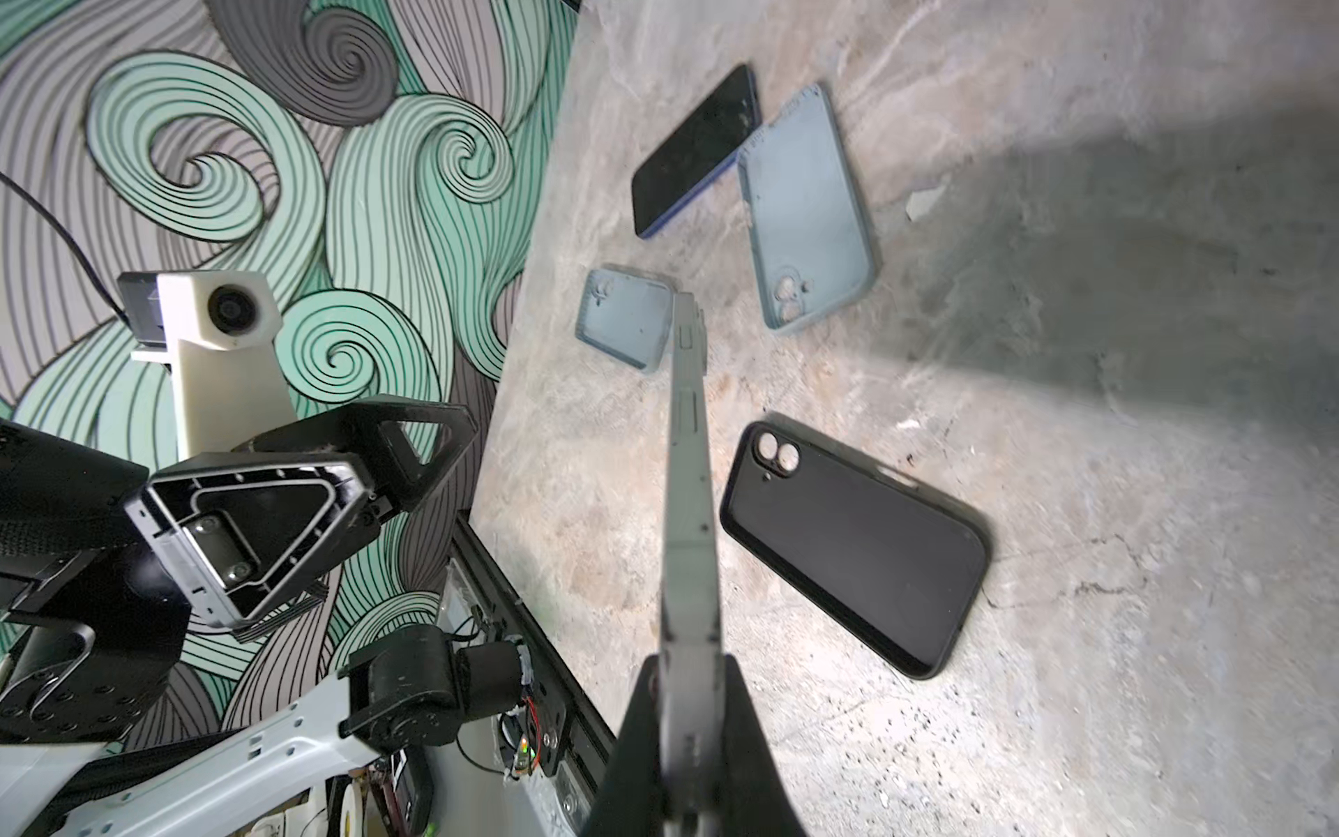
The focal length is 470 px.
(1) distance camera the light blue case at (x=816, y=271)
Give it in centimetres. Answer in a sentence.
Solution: The distance between the lens and the light blue case at (x=816, y=271) is 29.8 centimetres.
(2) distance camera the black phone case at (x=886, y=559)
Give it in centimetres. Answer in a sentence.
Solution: The distance between the lens and the black phone case at (x=886, y=559) is 24.0 centimetres.
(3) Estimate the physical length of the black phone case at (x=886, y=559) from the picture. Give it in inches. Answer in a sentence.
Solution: The estimate for the length of the black phone case at (x=886, y=559) is 6.0 inches.
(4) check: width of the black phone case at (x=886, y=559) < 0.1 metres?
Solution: yes
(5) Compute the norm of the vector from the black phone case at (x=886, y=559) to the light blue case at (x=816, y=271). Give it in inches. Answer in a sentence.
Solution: The actual distance between the black phone case at (x=886, y=559) and the light blue case at (x=816, y=271) is close to 6.5 inches.
